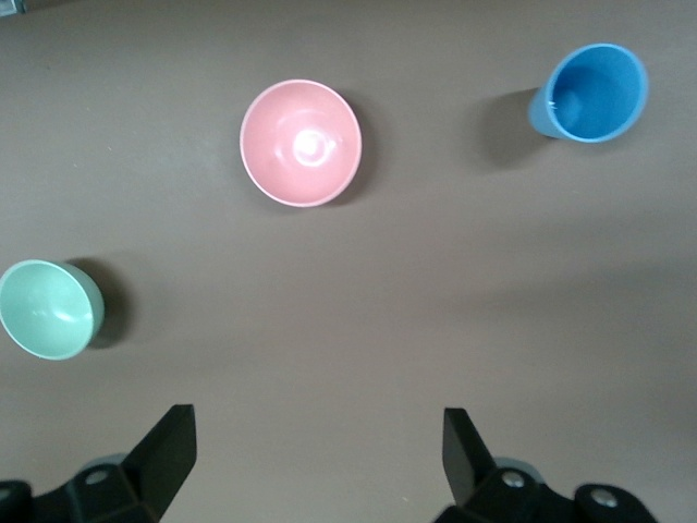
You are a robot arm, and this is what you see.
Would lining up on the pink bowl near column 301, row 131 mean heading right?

No.

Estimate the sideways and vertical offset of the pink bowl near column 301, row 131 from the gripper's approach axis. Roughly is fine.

Left: 5 cm, up: 18 cm.

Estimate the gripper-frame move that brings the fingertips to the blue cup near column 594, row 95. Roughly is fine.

Right: 27 cm, up: 20 cm, forward: 29 cm.

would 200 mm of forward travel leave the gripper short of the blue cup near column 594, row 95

Yes.

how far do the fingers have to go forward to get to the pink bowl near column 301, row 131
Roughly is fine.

Approx. 36 cm.

